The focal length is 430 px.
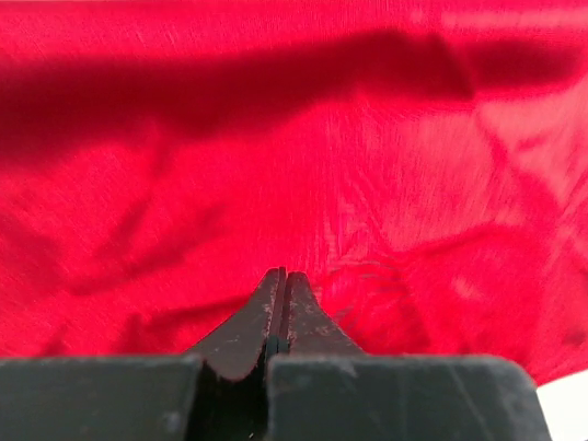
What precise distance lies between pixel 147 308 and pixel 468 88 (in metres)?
0.170

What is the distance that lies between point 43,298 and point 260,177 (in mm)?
97

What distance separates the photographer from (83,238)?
16.4cm

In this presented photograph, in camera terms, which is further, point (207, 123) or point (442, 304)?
point (442, 304)

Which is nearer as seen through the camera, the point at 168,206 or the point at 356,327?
the point at 168,206

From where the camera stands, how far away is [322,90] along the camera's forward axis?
0.561 feet

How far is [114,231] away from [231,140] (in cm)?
5.7

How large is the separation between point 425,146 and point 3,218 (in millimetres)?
171

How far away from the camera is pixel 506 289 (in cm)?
24.5

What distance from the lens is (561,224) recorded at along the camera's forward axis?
23.9cm

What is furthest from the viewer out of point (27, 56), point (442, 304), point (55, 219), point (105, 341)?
point (442, 304)

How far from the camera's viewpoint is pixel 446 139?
19.6 cm

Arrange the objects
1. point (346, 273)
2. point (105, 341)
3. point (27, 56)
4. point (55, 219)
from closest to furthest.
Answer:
point (27, 56)
point (55, 219)
point (105, 341)
point (346, 273)

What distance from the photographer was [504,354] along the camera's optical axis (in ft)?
0.868

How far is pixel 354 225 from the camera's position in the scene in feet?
0.648

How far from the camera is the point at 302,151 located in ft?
0.583

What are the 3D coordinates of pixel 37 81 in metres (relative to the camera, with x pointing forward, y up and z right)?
(0.142, 0.045, -0.084)

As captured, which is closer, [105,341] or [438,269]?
[105,341]

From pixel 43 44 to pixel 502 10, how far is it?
6.96 inches

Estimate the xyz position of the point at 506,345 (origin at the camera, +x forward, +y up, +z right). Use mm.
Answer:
(262, -78, 134)

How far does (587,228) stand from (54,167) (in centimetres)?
27.6

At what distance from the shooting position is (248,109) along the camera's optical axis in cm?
16.5

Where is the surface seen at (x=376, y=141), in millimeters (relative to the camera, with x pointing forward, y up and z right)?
(186, 34, 36)
